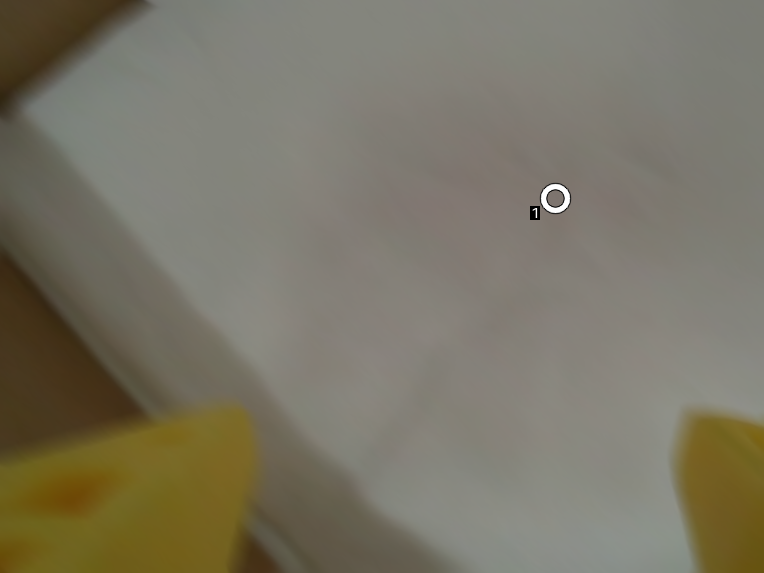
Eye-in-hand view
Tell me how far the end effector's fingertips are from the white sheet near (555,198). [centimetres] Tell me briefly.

It measures 5.6 cm.

